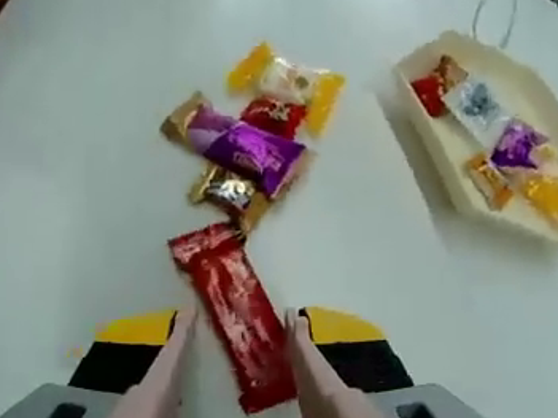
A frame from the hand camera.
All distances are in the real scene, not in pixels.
Measure the straight-line distance from the spot at (x=148, y=366) to the spot at (x=236, y=153). -> ~13.0cm
Which lies at the greater depth: the spot at (x=236, y=153) or the spot at (x=115, y=270)? -> The spot at (x=236, y=153)
how far between the spot at (x=404, y=135) and the spot at (x=344, y=42) -> ~11.0cm
in the picture how much farther away the spot at (x=404, y=135) is than the spot at (x=148, y=366) -> ~15.1cm
Distance of the spot at (x=344, y=42) from the lens? -> ~27.0cm
Give me the depth of the spot at (x=62, y=256). -> ~15.5cm
what is distance of the spot at (x=54, y=209) to the camera -> ~16.6cm
